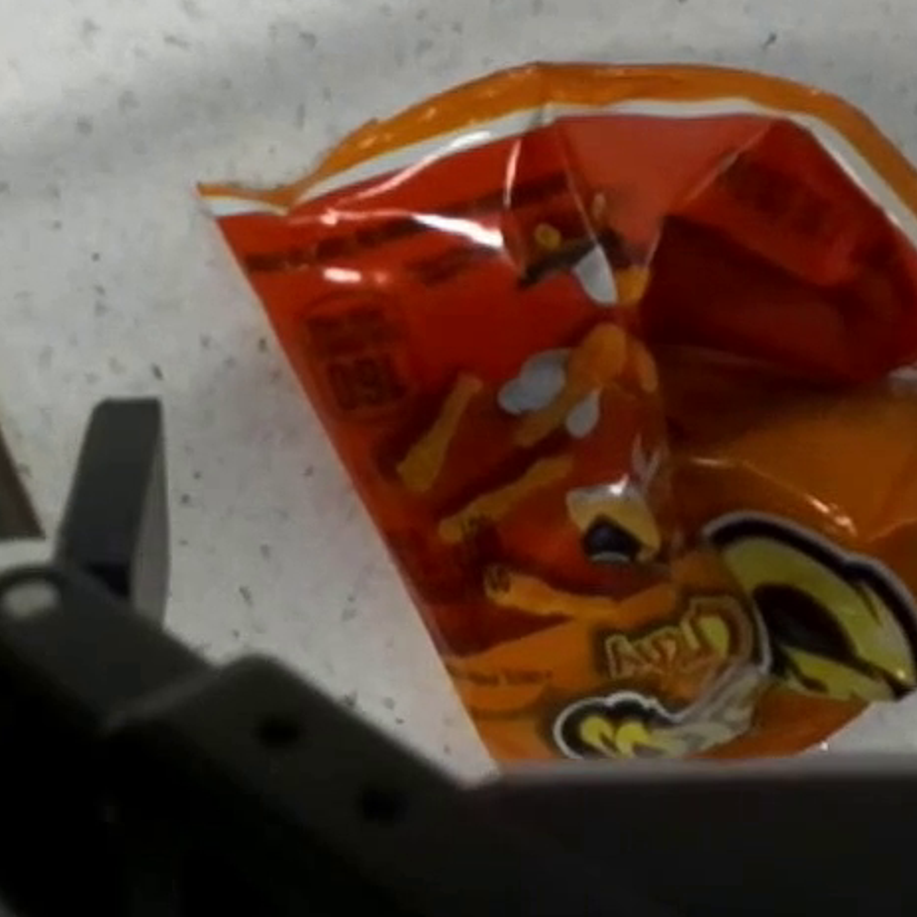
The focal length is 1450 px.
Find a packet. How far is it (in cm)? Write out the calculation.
Location: (624, 282)
Edge pixels: (522, 67), (855, 711)
Apparent span = √((855 − 522)² + (711 − 67)²) = 725 px
Physical span ≈ 9.6 cm
Distance = focal length × physical span ÷ apparent span = 1450 × 9.6 ÷ 725 = 19.2 cm
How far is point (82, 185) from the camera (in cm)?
21.6
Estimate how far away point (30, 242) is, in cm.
21.8
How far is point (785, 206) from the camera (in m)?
0.17
